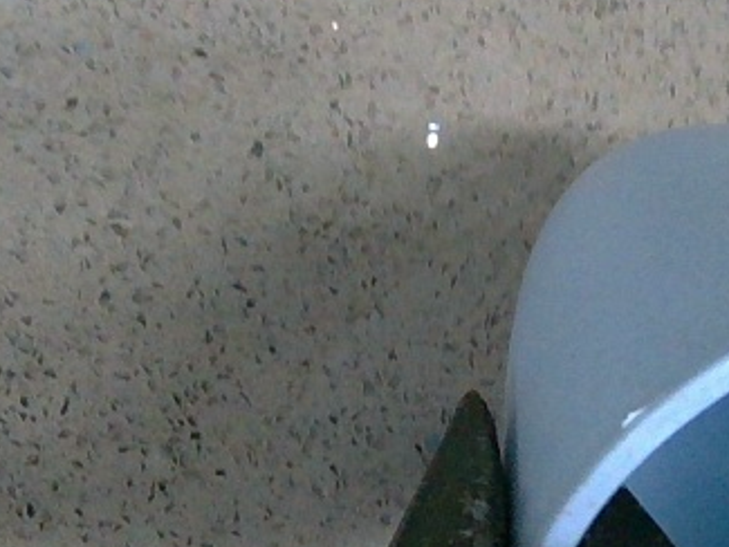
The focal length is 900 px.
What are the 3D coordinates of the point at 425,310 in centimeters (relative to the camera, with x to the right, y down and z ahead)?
(1.4, 0.8, 20.2)

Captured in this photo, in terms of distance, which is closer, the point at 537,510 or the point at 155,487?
the point at 537,510

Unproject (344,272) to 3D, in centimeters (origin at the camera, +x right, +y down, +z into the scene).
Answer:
(-0.4, 0.0, 19.9)

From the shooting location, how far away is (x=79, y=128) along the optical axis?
0.631ft

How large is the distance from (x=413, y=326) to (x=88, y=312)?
69 mm

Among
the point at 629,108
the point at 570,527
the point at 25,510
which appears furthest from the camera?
the point at 629,108

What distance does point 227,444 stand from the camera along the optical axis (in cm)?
18.8

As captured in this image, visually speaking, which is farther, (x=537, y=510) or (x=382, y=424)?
(x=382, y=424)

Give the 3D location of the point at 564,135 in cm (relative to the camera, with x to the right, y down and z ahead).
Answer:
(4.9, -3.4, 21.6)

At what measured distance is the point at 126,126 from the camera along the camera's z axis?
19.5 cm

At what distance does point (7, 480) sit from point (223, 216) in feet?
0.22

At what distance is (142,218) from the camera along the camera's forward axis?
7.55 inches

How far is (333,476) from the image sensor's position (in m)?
0.19

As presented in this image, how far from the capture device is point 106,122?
194 millimetres

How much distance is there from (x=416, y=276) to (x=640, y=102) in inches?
2.99

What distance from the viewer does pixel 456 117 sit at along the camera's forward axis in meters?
0.21

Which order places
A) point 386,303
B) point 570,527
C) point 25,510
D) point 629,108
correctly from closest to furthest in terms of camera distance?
point 570,527, point 25,510, point 386,303, point 629,108

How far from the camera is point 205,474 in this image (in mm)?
186

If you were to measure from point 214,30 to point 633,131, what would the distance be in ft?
0.34

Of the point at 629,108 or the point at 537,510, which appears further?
the point at 629,108

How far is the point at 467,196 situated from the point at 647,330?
0.439 feet

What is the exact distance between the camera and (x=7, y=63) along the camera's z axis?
192 mm

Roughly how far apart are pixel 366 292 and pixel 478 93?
0.06 m
